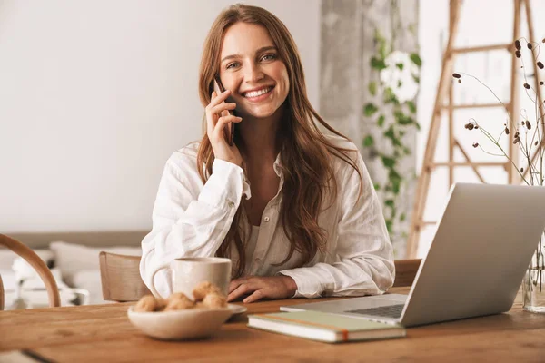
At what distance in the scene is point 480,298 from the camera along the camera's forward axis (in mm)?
1333

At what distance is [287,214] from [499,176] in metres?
3.73

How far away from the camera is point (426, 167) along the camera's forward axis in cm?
483

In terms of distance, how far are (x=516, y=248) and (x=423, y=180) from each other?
3.56 metres

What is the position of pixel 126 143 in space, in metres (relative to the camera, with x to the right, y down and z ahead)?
(-0.88, -0.23, 4.32)

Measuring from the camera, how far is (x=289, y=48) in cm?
200

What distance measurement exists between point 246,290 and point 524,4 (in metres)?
3.77

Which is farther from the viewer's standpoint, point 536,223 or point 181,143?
point 181,143

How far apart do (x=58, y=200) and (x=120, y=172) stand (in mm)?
395

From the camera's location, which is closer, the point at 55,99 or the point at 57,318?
the point at 57,318

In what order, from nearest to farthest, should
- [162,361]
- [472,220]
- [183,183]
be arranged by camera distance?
[162,361] → [472,220] → [183,183]

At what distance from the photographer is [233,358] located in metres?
0.94

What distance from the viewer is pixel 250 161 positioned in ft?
6.78

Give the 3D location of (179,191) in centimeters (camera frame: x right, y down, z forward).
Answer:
(-24, 2, 185)

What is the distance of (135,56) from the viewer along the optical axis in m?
4.34

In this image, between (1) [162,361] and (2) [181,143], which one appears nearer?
(1) [162,361]

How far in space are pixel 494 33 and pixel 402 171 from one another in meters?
1.20

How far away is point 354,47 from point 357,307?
12.6 ft

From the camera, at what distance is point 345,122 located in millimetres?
4980

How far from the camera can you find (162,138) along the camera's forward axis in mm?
4422

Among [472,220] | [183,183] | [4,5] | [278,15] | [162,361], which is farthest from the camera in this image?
[278,15]

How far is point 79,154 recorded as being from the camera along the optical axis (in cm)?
418

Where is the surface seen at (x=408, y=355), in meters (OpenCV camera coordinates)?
(0.19, 0.24, 0.99)
